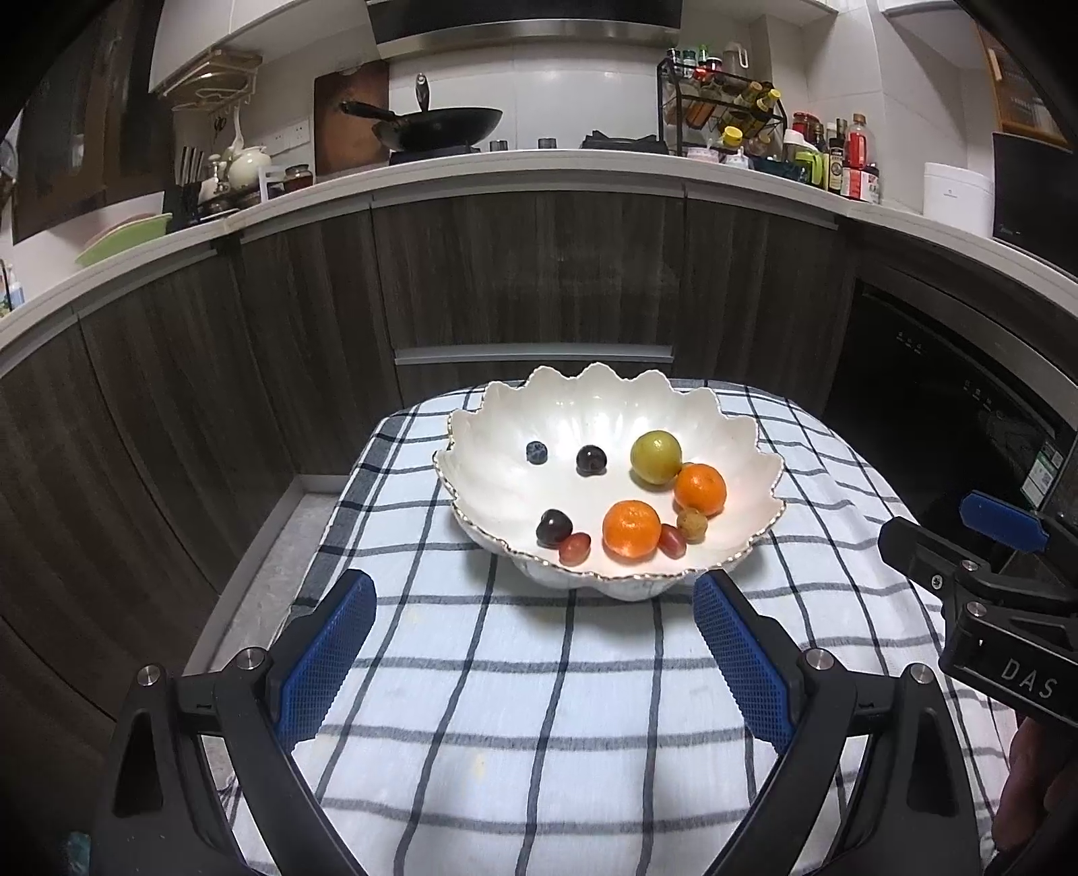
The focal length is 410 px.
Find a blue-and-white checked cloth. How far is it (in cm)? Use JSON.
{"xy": [540, 688], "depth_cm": 23.0}
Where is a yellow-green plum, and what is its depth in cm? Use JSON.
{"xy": [656, 457], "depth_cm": 35.4}
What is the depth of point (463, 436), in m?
0.36
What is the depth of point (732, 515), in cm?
32.0
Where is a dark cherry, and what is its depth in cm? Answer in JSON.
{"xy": [553, 526], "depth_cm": 31.1}
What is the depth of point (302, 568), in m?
0.90
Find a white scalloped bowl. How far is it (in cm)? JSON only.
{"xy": [593, 405], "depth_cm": 44.4}
